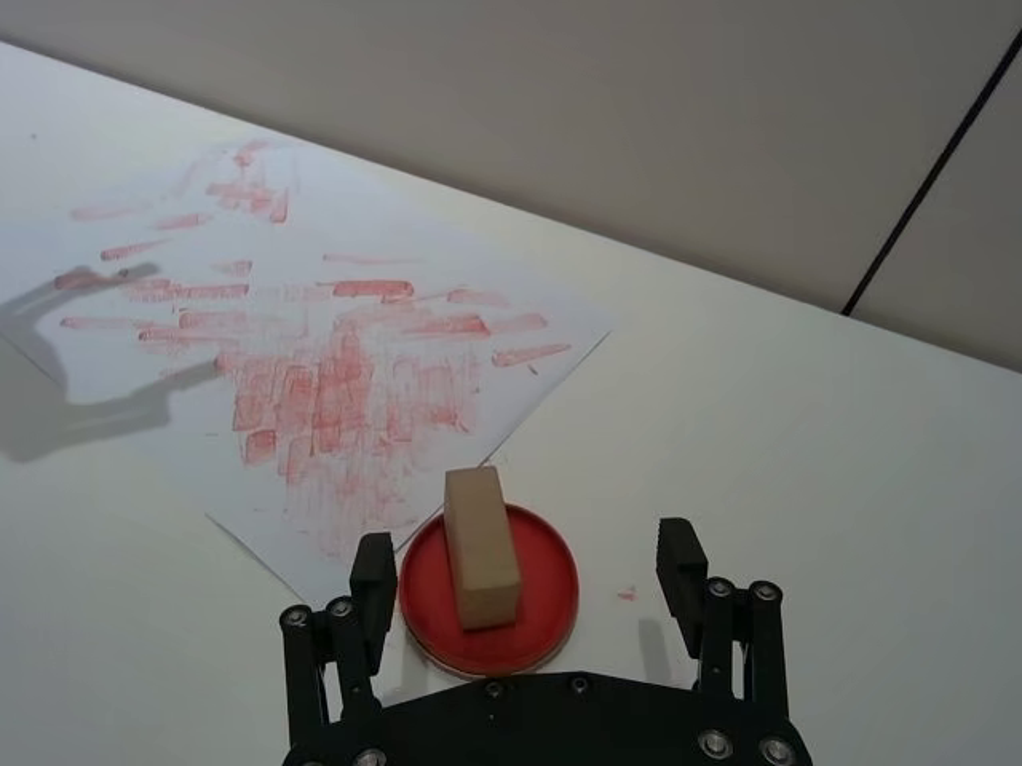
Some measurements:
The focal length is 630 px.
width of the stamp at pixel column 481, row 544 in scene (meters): 0.02
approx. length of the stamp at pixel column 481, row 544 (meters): 0.05
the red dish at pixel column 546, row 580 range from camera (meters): 0.23
